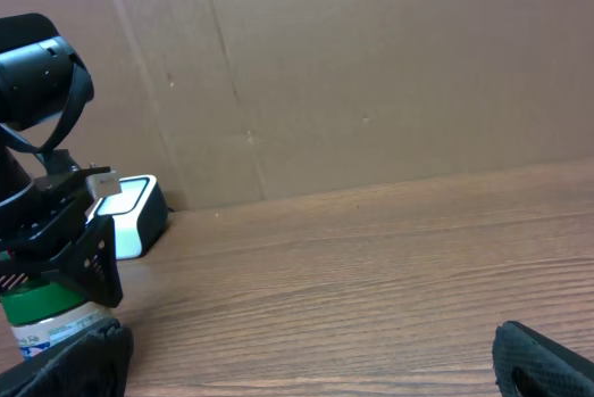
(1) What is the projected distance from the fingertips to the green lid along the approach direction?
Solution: 14.5 cm.
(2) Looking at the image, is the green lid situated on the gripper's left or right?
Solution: Left.
